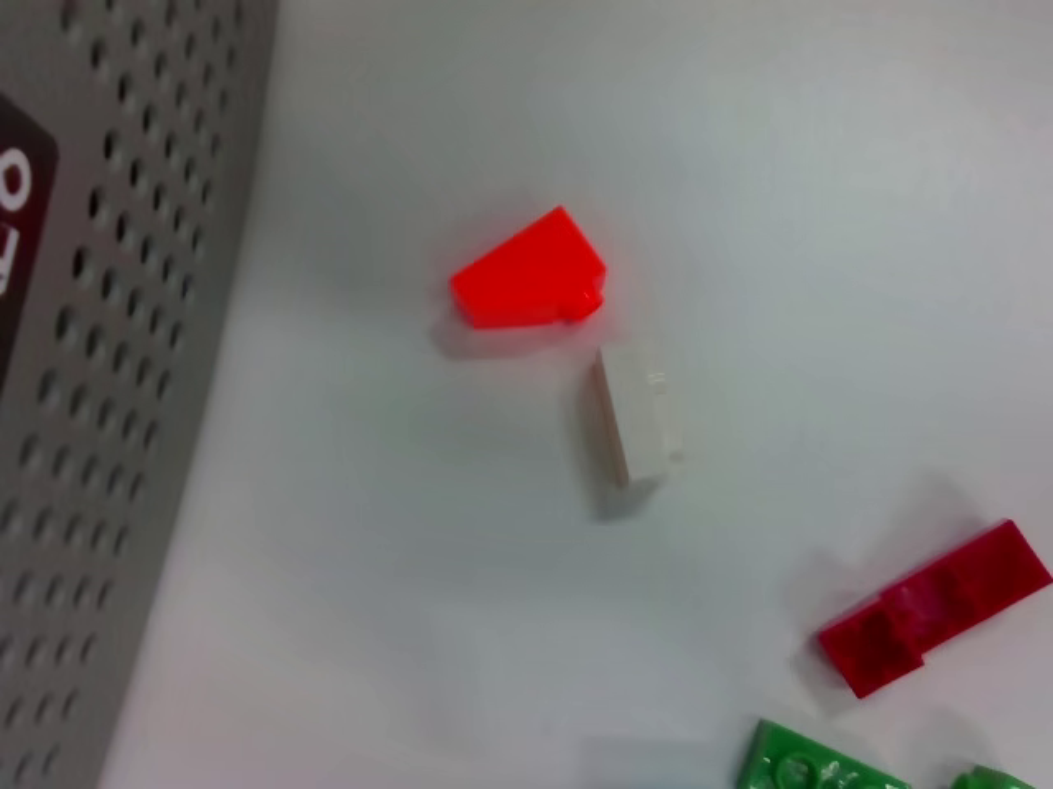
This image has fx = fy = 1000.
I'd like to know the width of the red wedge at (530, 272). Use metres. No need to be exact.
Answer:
Just about 0.02 metres.
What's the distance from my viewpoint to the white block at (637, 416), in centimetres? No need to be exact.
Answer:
I'd estimate 22 centimetres.
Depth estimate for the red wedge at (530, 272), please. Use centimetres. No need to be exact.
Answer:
Depth: 23 centimetres.
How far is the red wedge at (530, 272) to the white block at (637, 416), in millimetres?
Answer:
Around 41 millimetres.
